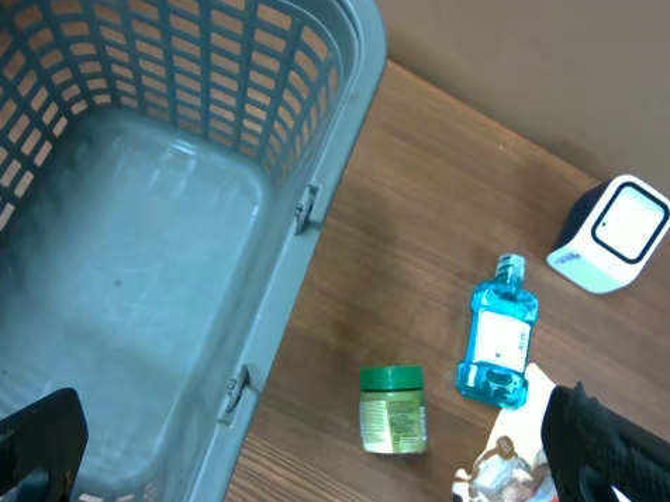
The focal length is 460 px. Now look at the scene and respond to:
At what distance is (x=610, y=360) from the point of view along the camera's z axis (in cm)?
58.2

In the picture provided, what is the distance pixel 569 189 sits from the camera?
0.637m

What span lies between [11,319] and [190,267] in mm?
169

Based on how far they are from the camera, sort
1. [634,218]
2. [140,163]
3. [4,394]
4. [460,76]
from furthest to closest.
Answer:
[460,76] > [634,218] > [140,163] > [4,394]

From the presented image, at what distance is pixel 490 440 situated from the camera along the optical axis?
517 mm

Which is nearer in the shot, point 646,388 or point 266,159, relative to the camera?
point 266,159

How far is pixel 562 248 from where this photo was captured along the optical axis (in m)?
0.567

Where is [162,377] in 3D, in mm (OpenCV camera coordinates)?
(-166, 122, 431)

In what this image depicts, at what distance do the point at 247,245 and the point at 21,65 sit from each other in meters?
0.253

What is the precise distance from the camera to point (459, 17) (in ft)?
1.761

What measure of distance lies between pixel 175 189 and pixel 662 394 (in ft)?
2.107

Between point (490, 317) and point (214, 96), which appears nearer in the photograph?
point (214, 96)

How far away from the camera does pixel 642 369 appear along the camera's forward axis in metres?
0.589

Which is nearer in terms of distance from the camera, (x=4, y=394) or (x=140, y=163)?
(x=4, y=394)

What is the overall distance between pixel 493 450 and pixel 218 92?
470 mm

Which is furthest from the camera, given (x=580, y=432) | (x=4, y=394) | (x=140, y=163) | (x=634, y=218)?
(x=634, y=218)

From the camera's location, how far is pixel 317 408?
48.9 centimetres

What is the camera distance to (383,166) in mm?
583

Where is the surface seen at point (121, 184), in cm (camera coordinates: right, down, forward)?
(-22.4, -6.9, 46.9)

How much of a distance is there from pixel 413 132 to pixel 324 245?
200 millimetres

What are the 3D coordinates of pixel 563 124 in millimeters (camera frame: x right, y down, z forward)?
(299, -166, 607)

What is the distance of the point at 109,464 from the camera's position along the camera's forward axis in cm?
40.4

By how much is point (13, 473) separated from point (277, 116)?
1.232 feet
